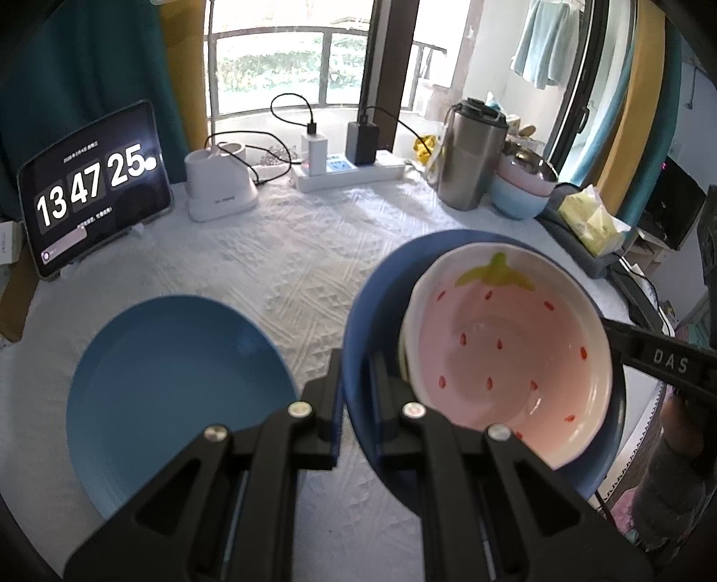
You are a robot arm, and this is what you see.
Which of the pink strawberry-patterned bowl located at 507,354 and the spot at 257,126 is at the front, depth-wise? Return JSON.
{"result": "pink strawberry-patterned bowl located at 507,354"}
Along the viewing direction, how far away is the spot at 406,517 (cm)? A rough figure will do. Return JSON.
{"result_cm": 14}
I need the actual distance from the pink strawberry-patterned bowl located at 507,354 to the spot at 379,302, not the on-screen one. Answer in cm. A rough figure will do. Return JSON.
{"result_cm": 9}
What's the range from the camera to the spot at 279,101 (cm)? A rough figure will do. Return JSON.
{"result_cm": 157}
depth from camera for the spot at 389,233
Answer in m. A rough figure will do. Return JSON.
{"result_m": 0.34}
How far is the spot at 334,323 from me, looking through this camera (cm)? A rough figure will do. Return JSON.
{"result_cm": 24}
